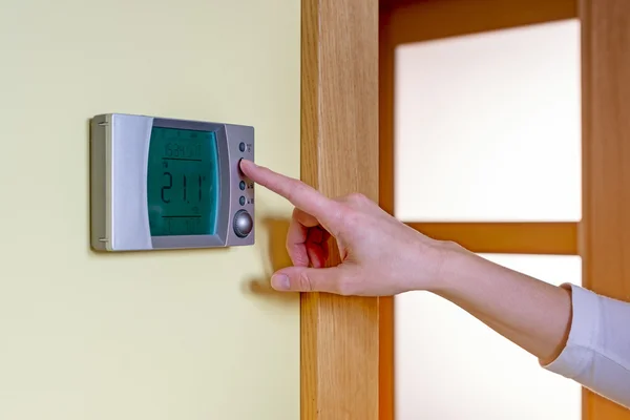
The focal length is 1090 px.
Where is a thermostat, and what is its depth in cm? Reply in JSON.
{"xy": [168, 183], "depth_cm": 83.7}
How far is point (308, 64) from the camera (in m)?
0.979
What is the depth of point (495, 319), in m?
1.040
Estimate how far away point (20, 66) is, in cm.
76.5
